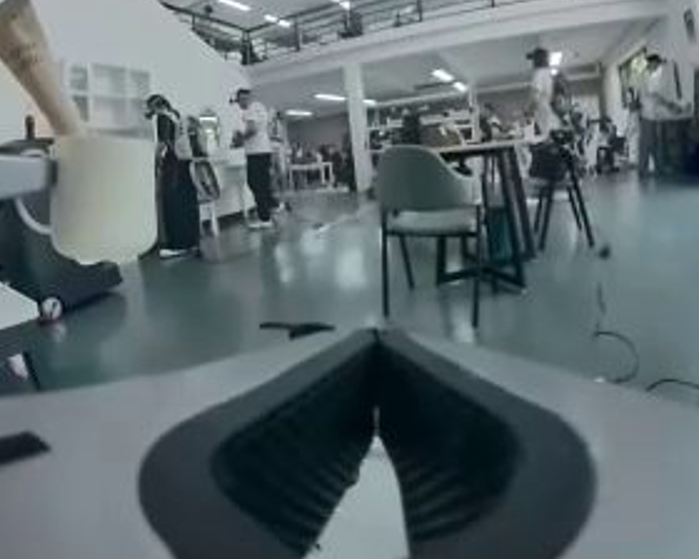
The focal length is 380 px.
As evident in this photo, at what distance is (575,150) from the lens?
2039mm

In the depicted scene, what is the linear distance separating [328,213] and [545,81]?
3117 millimetres

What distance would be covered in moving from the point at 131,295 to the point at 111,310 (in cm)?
25.4

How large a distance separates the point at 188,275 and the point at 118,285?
0.515 metres

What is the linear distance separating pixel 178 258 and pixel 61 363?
185.5 cm

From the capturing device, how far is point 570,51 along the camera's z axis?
535.3 centimetres

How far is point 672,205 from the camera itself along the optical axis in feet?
8.480

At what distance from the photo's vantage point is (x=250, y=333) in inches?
73.18

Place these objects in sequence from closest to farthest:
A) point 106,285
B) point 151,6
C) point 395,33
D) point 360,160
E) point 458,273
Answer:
point 458,273, point 106,285, point 151,6, point 395,33, point 360,160

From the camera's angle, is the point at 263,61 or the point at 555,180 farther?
the point at 263,61

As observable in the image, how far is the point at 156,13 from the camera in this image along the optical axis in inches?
129.25

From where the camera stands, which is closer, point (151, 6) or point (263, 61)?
point (151, 6)

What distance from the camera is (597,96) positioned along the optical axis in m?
5.804

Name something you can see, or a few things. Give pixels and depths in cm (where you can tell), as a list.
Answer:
- cup [98,195]: 25.1 cm
- chair [433,210]

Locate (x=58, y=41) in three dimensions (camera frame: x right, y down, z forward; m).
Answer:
(-2.722, -1.873, 2.487)

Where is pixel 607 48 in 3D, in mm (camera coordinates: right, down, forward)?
(4969, -4030, 5180)

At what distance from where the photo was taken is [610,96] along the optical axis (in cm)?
560.5

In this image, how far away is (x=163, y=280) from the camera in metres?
2.741
